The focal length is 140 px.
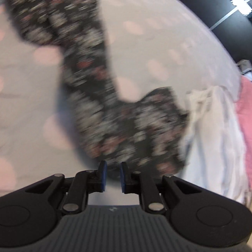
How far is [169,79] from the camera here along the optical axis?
1.294ft

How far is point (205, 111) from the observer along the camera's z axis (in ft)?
1.158

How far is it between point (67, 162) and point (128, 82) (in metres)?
0.209

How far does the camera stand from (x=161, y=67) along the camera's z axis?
39.6 centimetres

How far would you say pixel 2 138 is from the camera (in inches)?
7.04

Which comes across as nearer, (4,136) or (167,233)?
(167,233)

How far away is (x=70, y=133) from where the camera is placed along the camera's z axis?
0.237 meters

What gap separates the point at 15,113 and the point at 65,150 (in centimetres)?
11.6

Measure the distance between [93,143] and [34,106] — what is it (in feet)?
0.423

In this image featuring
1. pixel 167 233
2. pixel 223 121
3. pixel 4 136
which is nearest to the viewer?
pixel 167 233

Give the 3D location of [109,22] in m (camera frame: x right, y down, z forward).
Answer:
(-0.042, -0.312, 0.356)

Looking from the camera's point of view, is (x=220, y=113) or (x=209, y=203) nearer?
(x=209, y=203)

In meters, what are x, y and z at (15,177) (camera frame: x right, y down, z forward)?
(-0.179, 0.084, 0.174)

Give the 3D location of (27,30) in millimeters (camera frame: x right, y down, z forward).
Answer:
(-222, -228, 226)

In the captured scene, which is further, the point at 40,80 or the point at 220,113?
the point at 220,113

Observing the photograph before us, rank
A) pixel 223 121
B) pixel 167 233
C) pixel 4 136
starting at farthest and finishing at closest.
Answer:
pixel 223 121 > pixel 4 136 > pixel 167 233

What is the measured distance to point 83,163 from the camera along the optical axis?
0.231 meters

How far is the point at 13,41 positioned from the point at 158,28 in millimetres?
502

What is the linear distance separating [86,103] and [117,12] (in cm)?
40.3

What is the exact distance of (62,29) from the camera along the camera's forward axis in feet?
0.810

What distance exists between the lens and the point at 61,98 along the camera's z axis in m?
0.246

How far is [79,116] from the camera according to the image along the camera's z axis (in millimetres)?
214

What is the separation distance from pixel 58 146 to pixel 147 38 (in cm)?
42.2
